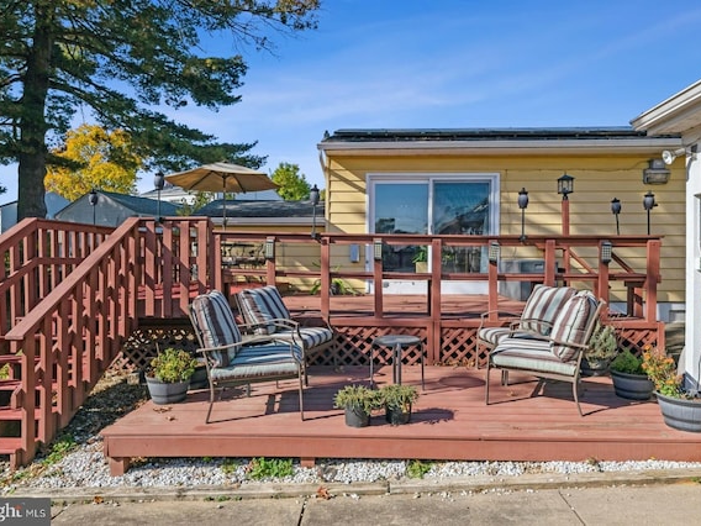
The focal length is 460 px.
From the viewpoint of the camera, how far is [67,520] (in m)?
2.75

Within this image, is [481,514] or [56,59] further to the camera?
[56,59]

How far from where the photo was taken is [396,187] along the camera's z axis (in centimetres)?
799

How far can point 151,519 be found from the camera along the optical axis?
2.74 meters

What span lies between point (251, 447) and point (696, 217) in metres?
4.42

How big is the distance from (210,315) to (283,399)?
3.24 feet

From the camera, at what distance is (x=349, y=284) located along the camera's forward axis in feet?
27.0

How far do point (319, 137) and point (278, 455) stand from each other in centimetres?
625

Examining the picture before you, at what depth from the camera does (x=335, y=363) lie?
17.1 ft

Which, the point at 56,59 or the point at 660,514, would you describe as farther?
the point at 56,59

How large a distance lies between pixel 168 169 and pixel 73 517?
9946 millimetres

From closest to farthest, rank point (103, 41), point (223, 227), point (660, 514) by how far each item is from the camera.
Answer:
point (660, 514) < point (223, 227) < point (103, 41)

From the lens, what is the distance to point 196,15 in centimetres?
1108

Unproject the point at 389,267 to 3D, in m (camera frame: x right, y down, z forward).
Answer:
(0.67, 0.07, 7.89)

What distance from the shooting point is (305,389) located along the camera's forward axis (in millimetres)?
4303

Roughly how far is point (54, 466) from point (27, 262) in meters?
1.94

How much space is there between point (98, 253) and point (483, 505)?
368 cm

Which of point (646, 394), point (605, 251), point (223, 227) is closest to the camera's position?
point (646, 394)

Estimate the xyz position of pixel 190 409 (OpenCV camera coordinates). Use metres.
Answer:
(-1.30, 1.20, 3.81)

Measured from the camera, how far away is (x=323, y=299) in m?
5.18

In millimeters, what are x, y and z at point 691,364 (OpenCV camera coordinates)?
(3242, 967, 4317)

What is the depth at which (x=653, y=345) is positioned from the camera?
5006 millimetres

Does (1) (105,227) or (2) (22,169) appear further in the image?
(2) (22,169)
